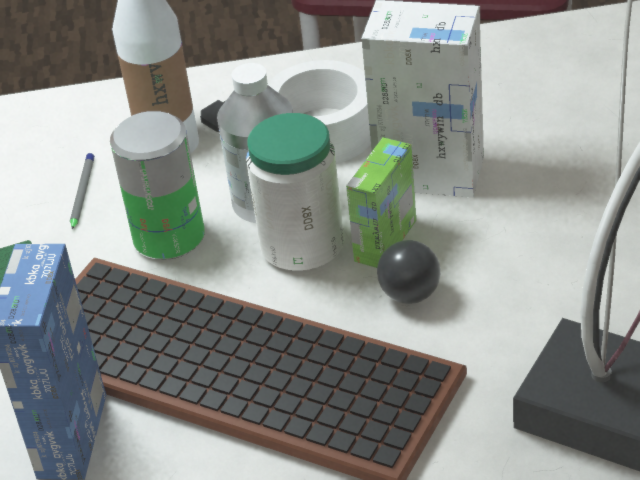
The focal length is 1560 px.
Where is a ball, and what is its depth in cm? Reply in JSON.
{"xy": [408, 271], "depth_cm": 128.5}
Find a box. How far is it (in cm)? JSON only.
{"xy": [381, 201], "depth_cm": 131.5}
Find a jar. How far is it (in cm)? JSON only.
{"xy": [295, 191], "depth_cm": 129.8}
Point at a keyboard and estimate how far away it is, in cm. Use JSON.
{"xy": [264, 373], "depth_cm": 125.3}
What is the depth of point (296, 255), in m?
1.345
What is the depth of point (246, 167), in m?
1.375
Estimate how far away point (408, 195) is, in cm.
136.7
